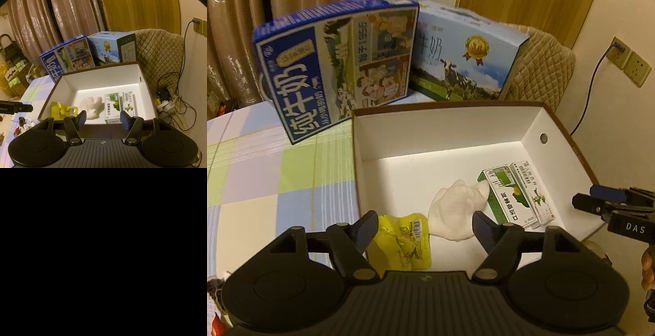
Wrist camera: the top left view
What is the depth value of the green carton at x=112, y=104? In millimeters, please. ~341 mm
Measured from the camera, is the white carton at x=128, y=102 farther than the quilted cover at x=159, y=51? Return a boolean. False
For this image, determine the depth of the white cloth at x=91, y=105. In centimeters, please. ~34.3 cm
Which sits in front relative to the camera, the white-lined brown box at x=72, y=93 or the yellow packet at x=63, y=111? The yellow packet
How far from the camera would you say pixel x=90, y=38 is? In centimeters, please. ~48.3 cm
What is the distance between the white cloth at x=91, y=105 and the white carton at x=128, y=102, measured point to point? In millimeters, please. ~135 mm
